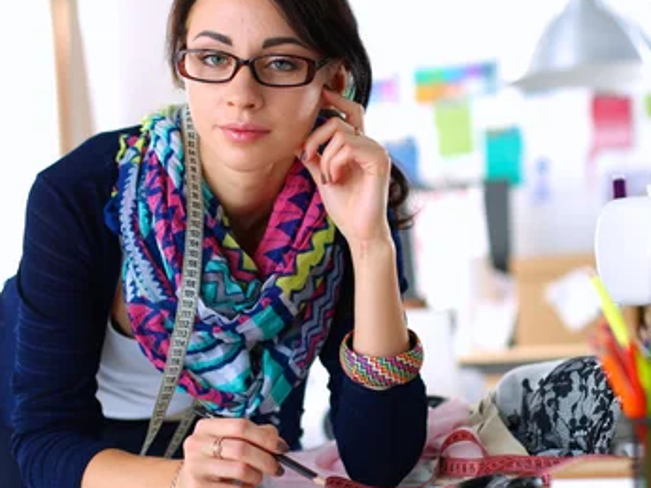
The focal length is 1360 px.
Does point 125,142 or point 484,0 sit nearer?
point 125,142

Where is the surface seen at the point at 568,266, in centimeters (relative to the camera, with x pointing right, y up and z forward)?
(81, -7, 446)

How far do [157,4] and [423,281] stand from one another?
152 centimetres

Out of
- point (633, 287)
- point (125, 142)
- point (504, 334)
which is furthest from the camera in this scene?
point (504, 334)

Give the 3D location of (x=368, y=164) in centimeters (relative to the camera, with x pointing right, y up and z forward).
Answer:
(5, 10, 164)

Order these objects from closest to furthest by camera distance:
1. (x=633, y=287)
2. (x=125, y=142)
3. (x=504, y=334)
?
(x=633, y=287), (x=125, y=142), (x=504, y=334)

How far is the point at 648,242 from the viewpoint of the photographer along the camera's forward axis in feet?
4.84

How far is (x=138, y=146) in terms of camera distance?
1.76 m

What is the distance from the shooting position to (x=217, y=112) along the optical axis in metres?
1.59

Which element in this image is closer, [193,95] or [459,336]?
[193,95]

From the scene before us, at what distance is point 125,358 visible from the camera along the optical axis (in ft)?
5.68

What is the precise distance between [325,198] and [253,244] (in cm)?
17

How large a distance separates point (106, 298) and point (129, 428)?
18cm

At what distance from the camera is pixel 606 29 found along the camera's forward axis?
382 centimetres

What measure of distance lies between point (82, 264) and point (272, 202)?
0.96ft

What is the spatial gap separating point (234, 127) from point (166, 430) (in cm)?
41

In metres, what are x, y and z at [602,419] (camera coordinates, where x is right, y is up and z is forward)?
(0.31, -0.20, 1.52)

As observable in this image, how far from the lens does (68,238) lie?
1.62m

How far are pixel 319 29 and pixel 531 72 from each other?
2.38 metres

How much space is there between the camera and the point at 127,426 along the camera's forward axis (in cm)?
174

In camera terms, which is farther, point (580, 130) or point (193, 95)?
point (580, 130)

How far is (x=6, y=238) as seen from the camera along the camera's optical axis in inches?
184

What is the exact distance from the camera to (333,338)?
179 centimetres
